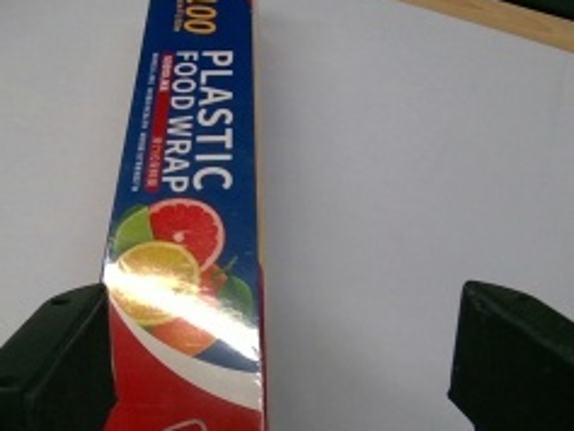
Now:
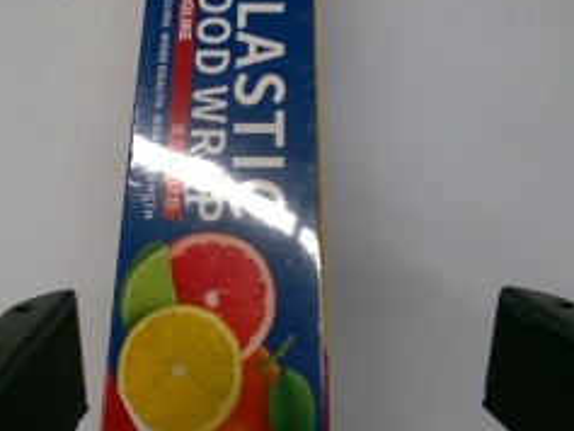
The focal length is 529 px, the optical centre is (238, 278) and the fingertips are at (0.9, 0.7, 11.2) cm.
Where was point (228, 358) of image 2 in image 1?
[190, 271]
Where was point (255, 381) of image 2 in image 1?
[209, 284]
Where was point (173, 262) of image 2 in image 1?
[151, 216]
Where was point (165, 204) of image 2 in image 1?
[147, 182]
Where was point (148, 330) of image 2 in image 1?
[132, 256]
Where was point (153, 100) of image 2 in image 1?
[140, 124]
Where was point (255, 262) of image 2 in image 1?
[210, 214]
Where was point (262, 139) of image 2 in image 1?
[217, 144]
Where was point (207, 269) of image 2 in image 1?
[175, 220]
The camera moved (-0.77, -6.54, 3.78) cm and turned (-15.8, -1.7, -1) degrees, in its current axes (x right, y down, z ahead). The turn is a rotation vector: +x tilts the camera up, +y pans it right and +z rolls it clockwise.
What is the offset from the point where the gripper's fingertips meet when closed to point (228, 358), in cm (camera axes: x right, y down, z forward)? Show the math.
Match in image 1: (190, 271)
Lens distortion: small
Without the rotation = (190, 271) rotated by (15.8, 1.7, 1) degrees = (206, 120)
Disparity in y = 120 - 358 = -238 px
Pixels from centre = 120 - 278 = -158 px
Depth = (focal length * move down - pixels from centre * move ahead) / disparity = (529 * (-6.54) - (-158) * 3.78) / (-238) = (-3459.66 - (-597.24)) / (-238) = -2862.42 / (-238) = 12.0 cm
Right of the camera = (x - centre x) * depth / focal length = (228 - 238) * 12.0 / 529 = -0.2 cm
Down from the camera = (y - centre y) * depth / focal length = (358 - 278) * 12.0 / 529 = 1.8 cm
Offset = (right, down, depth) - fingertips = (-0.2, 1.8, 12.0) - (0.9, 0.7, 11.2) = (-1.1, 1.1, 0.8) cm
Would closing now pinch that exact spot? maybe
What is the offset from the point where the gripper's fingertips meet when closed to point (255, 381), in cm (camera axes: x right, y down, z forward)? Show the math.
Match in image 1: (209, 284)
Lens distortion: small
Without the rotation = (209, 284) rotated by (15.8, 1.7, 1) degrees = (225, 134)
Disparity in y = 134 - 381 = -247 px
Pixels from centre = 134 - 278 = -144 px
Depth = (focal length * move down - pixels from centre * move ahead) / disparity = (529 * (-6.54) - (-144) * 3.78) / (-247) = (-3459.66 - (-544.32)) / (-247) = -2915.34 / (-247) = 11.8 cm
Right of the camera = (x - centre x) * depth / focal length = (255 - 238) * 11.8 / 529 = 0.4 cm
Down from the camera = (y - centre y) * depth / focal length = (381 - 278) * 11.8 / 529 = 2.3 cm
Offset = (right, down, depth) - fingertips = (0.4, 2.3, 11.8) - (0.9, 0.7, 11.2) = (-0.5, 1.6, 0.6) cm
Would closing now pinch that exact spot? maybe
